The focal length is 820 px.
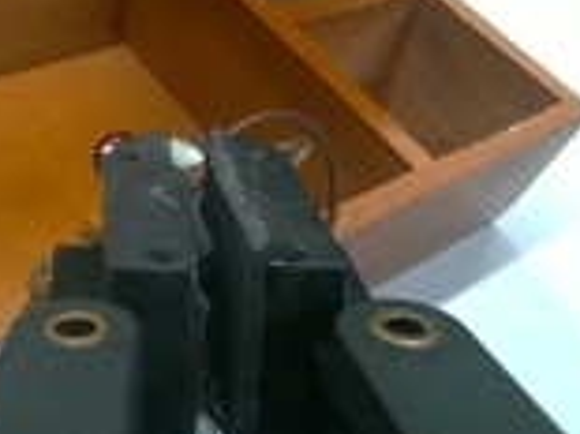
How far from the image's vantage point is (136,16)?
0.260 m

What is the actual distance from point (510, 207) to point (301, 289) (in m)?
0.203

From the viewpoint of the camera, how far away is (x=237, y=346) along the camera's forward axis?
0.280ft

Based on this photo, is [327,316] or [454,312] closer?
[327,316]

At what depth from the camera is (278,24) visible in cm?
22.1

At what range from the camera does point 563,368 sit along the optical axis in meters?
0.249

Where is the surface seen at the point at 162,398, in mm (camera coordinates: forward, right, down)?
(81, -13, 18)

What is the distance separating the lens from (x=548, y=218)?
0.289 meters

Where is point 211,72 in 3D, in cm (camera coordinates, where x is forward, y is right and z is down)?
(24.3, -2.4, -4.3)

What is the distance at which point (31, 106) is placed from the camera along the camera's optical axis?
23.9cm

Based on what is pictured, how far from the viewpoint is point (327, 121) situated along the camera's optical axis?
21.7cm

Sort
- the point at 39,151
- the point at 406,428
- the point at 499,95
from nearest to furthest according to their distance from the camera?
the point at 406,428, the point at 39,151, the point at 499,95

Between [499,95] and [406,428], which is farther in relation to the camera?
[499,95]

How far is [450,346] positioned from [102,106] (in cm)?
19.3

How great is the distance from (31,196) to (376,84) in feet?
0.397

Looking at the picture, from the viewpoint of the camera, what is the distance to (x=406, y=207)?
0.196 meters

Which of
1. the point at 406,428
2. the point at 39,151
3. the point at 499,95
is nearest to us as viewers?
the point at 406,428

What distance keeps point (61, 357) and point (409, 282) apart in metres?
0.191

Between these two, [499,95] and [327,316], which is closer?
[327,316]

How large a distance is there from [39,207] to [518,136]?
127 mm

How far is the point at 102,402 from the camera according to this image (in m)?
0.062

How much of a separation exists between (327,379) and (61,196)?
161 mm

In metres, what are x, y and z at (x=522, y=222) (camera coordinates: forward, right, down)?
(0.283, 0.072, 0.001)
